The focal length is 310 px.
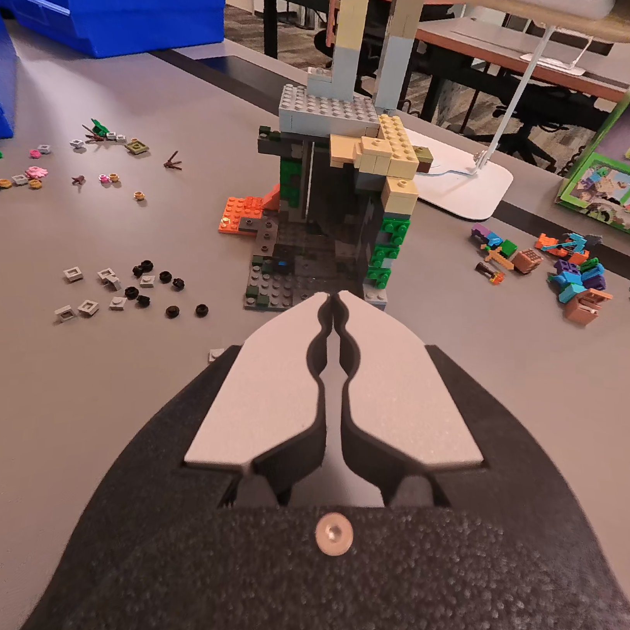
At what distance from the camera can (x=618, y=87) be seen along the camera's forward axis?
40.03 inches

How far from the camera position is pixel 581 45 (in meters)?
1.29

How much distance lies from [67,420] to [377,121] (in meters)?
0.24

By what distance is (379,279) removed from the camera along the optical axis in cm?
21.2

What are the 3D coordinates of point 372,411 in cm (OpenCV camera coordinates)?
(1.4, 2.3, 7.4)

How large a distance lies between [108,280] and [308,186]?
0.515 ft

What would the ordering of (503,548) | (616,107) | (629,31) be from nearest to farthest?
(503,548)
(629,31)
(616,107)

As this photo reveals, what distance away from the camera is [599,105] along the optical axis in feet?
4.13

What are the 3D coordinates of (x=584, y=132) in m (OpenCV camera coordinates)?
(2.537, -1.708, 2.760)

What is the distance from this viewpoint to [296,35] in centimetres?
391.3

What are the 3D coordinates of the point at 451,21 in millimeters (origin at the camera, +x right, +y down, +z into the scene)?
(684, -1451, 1504)

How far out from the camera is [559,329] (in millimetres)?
231

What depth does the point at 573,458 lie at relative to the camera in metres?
0.17

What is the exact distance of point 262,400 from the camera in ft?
0.26

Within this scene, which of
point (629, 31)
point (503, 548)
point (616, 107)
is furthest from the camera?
point (616, 107)

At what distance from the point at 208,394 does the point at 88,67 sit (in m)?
0.61

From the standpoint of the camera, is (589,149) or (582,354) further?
(589,149)

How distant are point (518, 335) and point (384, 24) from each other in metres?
1.83

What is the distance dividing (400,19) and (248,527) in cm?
25.6

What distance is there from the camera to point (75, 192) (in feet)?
0.91

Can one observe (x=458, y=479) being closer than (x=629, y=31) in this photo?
Yes

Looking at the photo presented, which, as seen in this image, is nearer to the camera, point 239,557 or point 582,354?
point 239,557

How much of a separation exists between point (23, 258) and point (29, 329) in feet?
0.22
